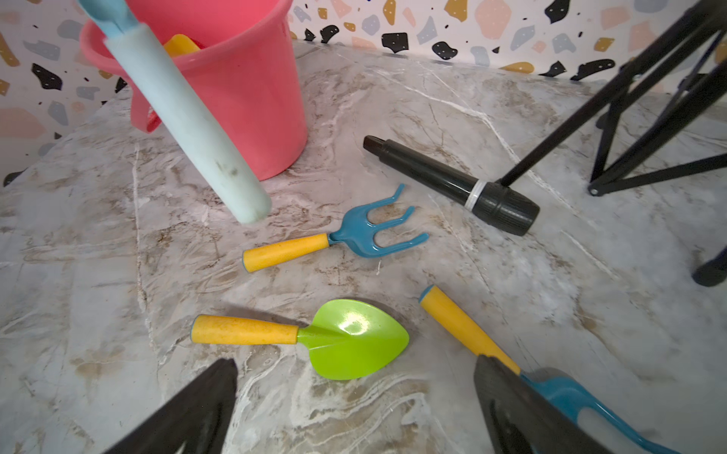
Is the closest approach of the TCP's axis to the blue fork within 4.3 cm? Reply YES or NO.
NO
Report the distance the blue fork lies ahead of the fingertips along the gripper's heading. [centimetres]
21.8 cm
